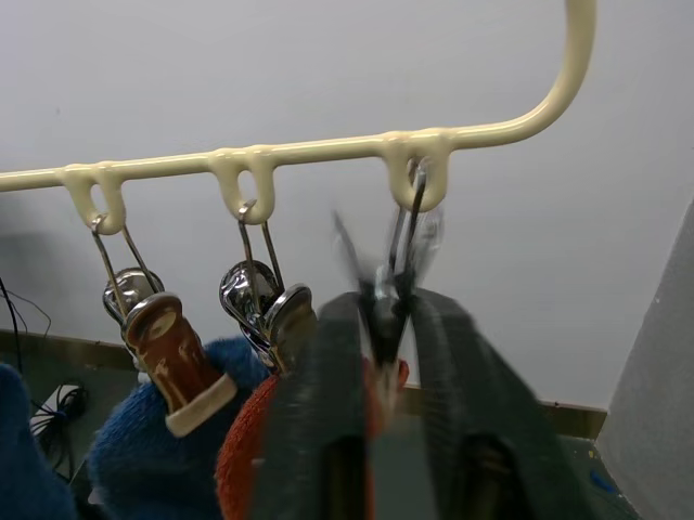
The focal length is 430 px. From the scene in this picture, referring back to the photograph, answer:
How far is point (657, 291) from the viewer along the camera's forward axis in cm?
76.4

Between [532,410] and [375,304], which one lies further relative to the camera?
[375,304]

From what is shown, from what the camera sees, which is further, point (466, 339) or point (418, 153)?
point (418, 153)

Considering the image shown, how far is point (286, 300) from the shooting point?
0.405ft

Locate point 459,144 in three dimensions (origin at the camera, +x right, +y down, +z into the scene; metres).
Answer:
(0.029, -0.029, 0.109)

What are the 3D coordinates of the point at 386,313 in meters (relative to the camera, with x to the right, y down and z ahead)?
(0.009, 0.013, 0.099)

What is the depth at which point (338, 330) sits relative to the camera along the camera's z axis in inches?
3.22

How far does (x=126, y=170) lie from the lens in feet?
0.46

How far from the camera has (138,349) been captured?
13.1 cm

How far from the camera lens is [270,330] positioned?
0.395ft

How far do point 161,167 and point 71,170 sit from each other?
0.03m

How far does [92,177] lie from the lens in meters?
0.14

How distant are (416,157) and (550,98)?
0.04 metres

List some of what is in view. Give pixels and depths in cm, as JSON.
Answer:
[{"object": "end clip", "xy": [386, 294], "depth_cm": 10.2}]

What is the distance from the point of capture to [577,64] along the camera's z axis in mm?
99

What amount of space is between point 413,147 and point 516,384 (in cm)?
6.3

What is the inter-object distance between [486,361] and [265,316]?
0.224 feet
